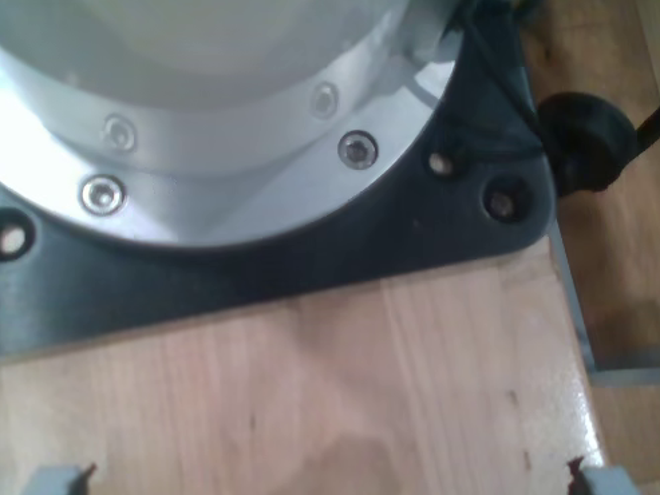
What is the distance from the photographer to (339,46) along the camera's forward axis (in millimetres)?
99

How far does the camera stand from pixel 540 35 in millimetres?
1084

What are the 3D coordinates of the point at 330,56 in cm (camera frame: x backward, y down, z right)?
(-10.1, -2.3, 0.0)

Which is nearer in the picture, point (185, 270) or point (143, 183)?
point (143, 183)

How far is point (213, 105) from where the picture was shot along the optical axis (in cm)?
10.4

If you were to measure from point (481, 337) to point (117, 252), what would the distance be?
3.23 inches

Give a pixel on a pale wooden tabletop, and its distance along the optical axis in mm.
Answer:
[321, 395], 180 mm

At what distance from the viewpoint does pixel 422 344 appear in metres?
0.18

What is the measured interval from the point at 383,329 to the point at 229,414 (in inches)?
1.52

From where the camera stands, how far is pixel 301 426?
178 mm

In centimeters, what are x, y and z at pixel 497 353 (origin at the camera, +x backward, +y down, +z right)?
(-18.4, 2.4, 3.8)

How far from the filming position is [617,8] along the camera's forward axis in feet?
3.60

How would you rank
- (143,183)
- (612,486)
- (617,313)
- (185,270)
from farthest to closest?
(617,313) > (185,270) > (143,183) > (612,486)

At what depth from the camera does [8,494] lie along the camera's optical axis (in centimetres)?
17.1

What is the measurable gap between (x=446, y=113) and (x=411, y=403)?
64 mm

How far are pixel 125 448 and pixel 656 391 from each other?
0.96 m

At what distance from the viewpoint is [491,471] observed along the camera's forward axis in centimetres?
18.0
